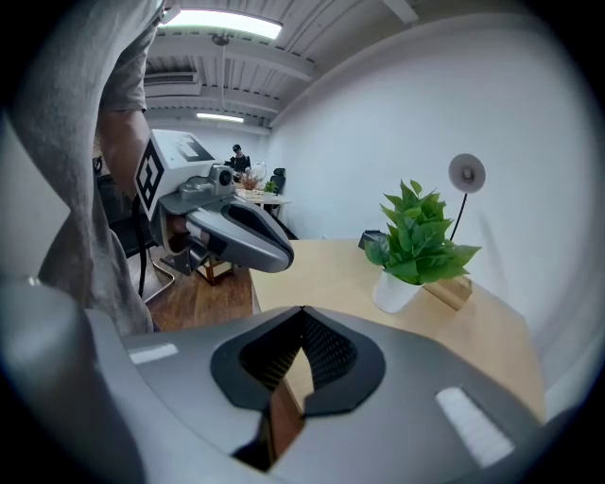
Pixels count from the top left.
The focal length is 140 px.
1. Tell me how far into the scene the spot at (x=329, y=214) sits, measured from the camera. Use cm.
~155.1 cm
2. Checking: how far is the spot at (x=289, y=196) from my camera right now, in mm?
~2453 mm
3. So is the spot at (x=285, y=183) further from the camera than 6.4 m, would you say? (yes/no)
no
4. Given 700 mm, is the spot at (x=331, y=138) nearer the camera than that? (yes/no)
no
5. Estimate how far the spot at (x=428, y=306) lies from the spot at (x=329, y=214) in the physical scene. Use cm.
~134.2 cm
